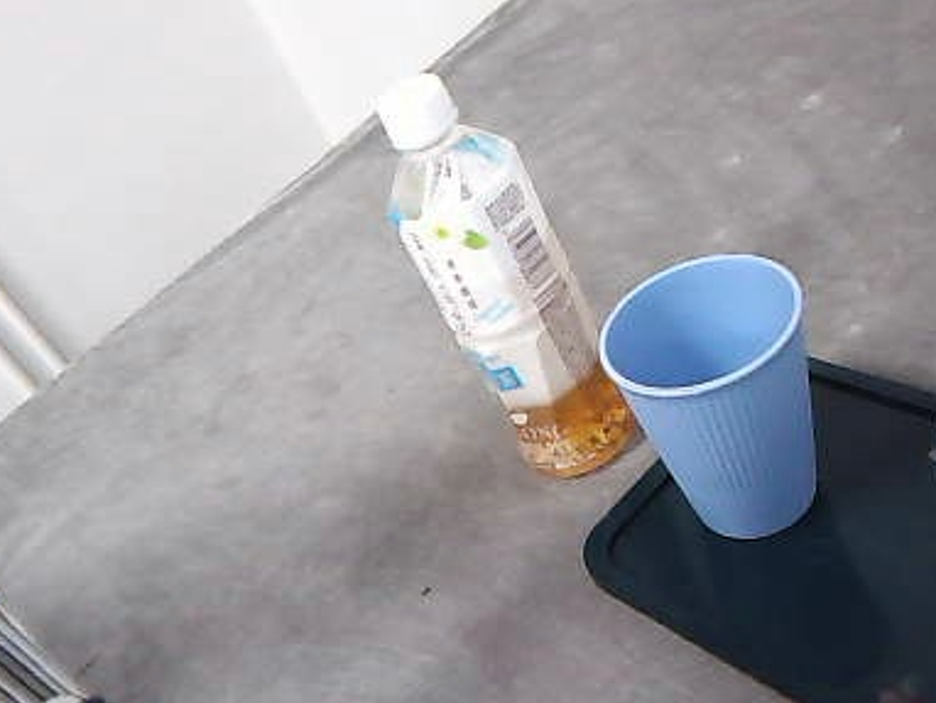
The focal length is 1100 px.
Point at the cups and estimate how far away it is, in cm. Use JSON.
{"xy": [716, 393], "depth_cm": 42.0}
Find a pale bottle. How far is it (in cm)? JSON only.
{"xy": [501, 285], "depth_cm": 49.5}
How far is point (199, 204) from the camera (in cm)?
137.7
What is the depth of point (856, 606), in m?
0.45
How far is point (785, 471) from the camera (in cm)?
46.5
